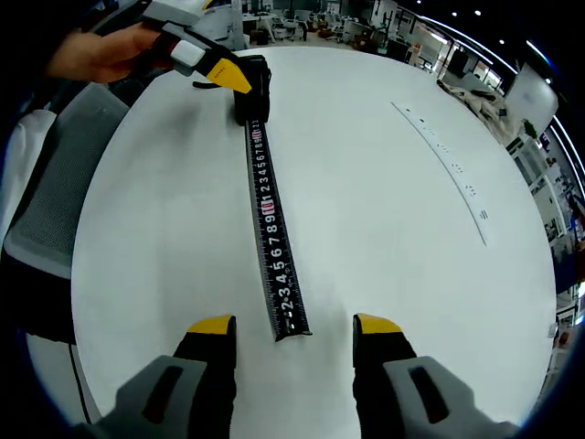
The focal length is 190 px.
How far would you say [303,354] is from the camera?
0.12 metres

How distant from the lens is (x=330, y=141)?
0.21 meters

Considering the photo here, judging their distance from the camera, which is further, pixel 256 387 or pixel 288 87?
pixel 288 87

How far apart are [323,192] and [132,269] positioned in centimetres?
20.8

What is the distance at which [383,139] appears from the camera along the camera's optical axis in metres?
0.23

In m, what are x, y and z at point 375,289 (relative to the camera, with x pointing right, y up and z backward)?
(0.067, -0.053, -0.147)

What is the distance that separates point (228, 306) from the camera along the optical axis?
0.14 m

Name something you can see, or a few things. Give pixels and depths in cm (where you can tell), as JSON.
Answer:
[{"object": "case", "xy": [251, 87]}, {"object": "blade", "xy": [273, 219], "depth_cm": 15.4}]

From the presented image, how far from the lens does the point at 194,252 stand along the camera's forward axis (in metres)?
0.15

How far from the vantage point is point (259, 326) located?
132mm

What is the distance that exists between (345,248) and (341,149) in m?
0.12

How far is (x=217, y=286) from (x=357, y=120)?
0.27 meters

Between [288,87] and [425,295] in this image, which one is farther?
[288,87]

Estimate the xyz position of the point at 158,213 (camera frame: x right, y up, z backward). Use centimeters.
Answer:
(-14.3, 1.3, -16.5)

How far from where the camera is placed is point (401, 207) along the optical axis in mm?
182

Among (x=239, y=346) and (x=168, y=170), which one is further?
(x=168, y=170)

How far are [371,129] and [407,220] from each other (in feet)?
0.47

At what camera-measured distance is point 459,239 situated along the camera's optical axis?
0.17 m
